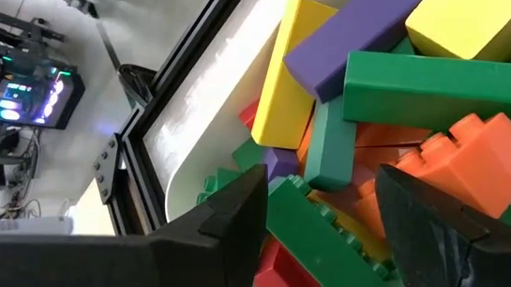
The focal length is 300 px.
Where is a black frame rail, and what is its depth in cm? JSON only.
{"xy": [131, 193], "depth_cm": 35.1}
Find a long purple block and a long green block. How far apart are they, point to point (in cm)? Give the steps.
Long purple block: pixel (365, 27), depth ≈ 12.7 cm
Long green block: pixel (325, 248), depth ≈ 12.2 cm
Gap across the image ≈ 9.2 cm
Depth gap = 12.7 - 12.2 = 0.5 cm
Total distance = sqrt(gap across the image^2 + depth gap^2) = sqrt(9.2^2 + 0.5^2) = 9.2 cm
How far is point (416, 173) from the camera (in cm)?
10.0
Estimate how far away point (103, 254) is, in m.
0.035
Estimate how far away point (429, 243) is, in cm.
6.9
